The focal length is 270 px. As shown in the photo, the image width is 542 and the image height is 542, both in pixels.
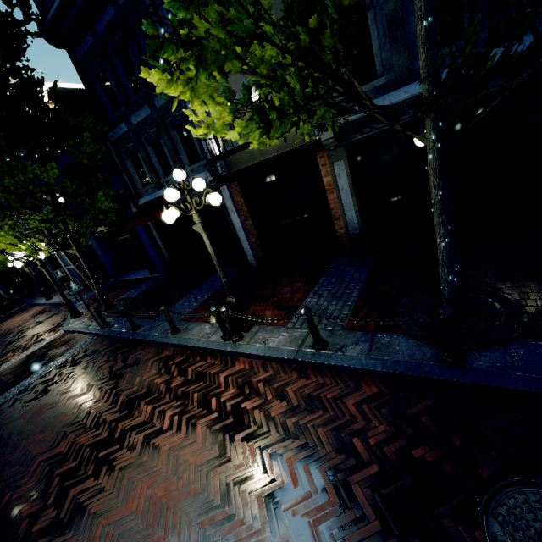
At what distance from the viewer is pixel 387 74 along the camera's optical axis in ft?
19.7

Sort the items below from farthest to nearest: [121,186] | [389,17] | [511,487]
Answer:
[121,186]
[389,17]
[511,487]

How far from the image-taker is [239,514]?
120 inches

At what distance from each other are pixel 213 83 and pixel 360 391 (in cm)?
437

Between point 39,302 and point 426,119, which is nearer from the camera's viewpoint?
point 426,119

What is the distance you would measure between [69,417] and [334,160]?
8692mm

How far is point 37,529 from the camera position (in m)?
3.69

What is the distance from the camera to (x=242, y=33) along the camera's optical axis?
2.28 m

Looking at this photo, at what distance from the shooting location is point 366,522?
8.58ft

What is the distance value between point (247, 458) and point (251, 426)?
18.7 inches

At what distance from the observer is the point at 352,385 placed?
4.09 m

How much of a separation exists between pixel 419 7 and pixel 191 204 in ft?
14.0

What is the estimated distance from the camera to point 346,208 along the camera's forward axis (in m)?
7.79

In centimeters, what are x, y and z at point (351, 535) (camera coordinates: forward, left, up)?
(256, -77, -250)

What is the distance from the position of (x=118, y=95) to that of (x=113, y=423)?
1161 centimetres

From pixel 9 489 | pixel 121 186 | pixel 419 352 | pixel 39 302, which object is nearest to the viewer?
pixel 419 352

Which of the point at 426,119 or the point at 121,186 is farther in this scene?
the point at 121,186

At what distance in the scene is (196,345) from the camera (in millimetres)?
6379

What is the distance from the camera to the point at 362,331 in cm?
490

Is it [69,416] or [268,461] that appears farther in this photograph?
[69,416]

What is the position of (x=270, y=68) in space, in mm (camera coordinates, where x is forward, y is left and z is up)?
(2861, 4, 2142)

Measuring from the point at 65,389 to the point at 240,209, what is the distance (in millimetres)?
7193

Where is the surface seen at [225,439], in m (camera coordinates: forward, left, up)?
(3.98, 0.66, -2.48)
